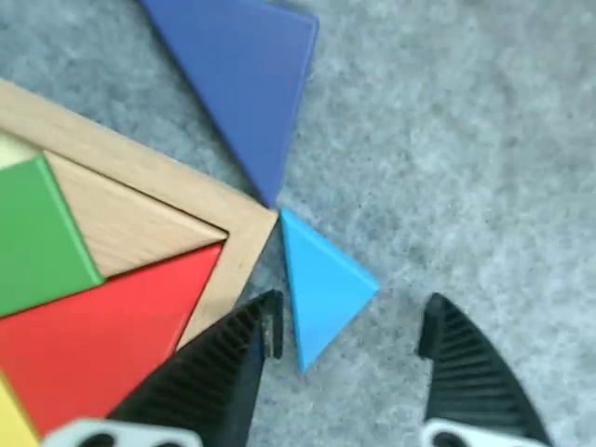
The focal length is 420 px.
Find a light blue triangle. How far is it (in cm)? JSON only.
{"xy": [321, 280], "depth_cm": 11.4}
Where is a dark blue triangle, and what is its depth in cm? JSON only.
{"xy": [237, 74], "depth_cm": 10.0}
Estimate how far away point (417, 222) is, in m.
0.12
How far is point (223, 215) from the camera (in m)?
0.11
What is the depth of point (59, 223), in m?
0.10
